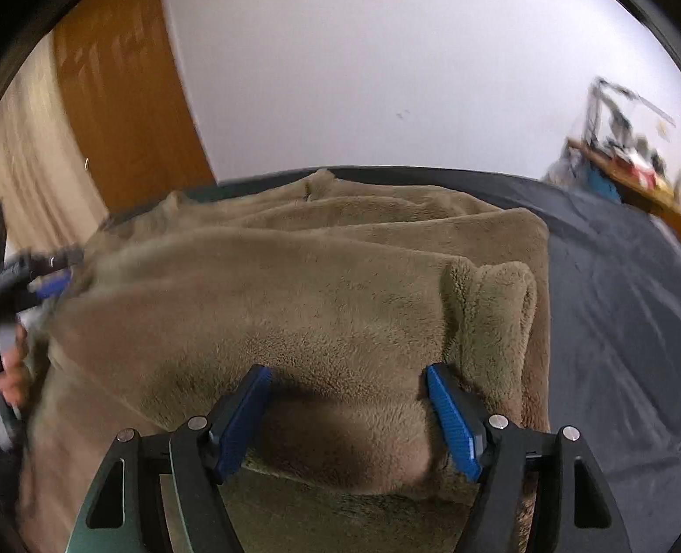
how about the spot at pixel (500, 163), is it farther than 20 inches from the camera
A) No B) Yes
B)
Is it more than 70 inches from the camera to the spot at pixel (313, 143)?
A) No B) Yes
A)
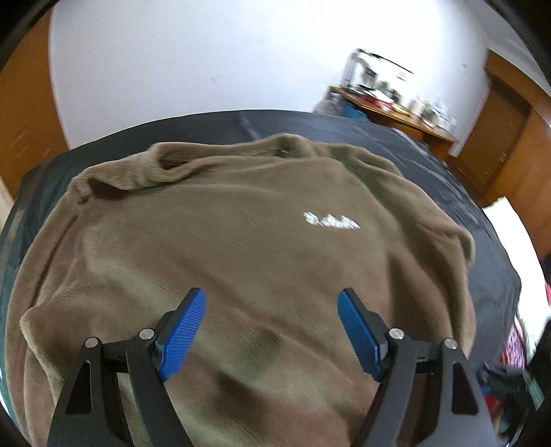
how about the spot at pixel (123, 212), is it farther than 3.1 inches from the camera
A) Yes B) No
A)
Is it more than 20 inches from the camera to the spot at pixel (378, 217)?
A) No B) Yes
A)
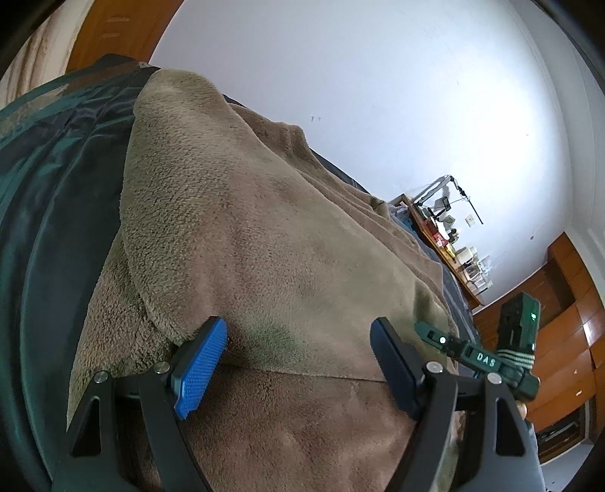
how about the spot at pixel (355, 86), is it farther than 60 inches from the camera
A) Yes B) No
B)
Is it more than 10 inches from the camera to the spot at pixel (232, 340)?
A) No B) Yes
A)
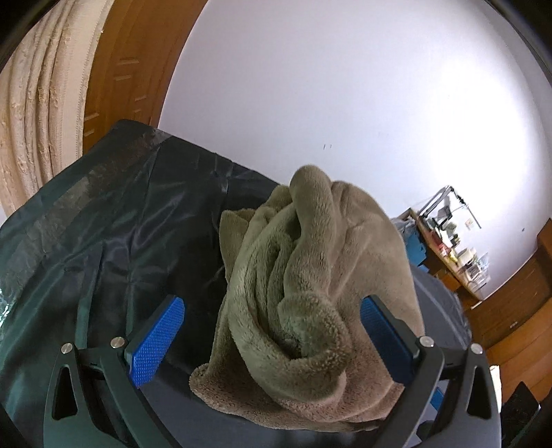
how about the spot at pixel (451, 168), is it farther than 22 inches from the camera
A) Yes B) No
A)
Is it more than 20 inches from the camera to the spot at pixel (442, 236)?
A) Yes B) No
A)
